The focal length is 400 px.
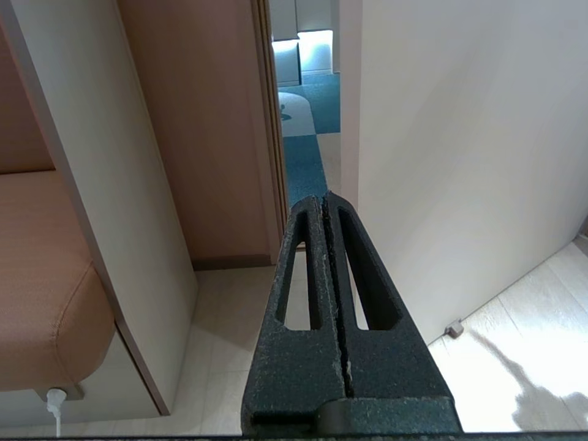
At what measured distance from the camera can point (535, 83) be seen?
71.7 centimetres

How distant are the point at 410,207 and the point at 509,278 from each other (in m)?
0.586

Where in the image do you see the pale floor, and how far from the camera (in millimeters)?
[535,343], 973 millimeters

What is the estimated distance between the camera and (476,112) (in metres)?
0.663

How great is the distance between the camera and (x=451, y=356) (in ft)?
3.143

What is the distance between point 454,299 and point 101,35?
0.930 metres

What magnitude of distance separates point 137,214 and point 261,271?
524 millimetres

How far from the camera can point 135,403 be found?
85.6 cm

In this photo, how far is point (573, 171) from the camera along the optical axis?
0.989m

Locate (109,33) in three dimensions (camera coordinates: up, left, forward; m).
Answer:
(0.366, 0.363, 0.775)

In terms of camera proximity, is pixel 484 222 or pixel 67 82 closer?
pixel 67 82

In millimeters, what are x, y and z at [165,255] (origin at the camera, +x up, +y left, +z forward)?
(-84, 317, 964)

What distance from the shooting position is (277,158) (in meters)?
1.094

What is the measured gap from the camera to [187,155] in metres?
1.070

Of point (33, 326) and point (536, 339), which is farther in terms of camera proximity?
point (536, 339)

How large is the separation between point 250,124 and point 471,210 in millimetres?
565

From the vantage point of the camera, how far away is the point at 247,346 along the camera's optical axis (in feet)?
3.383
